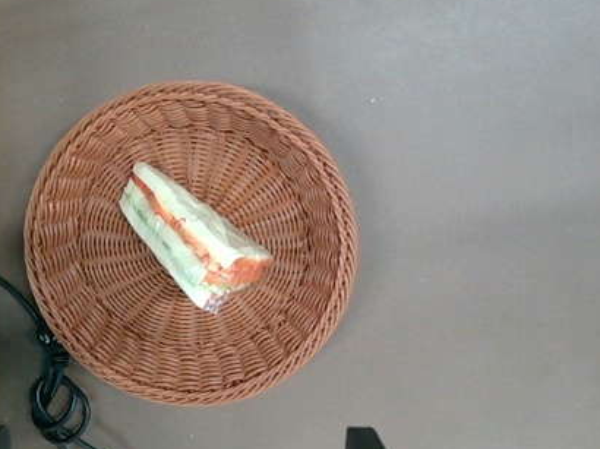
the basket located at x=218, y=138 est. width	290 millimeters
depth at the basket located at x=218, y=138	517 millimeters
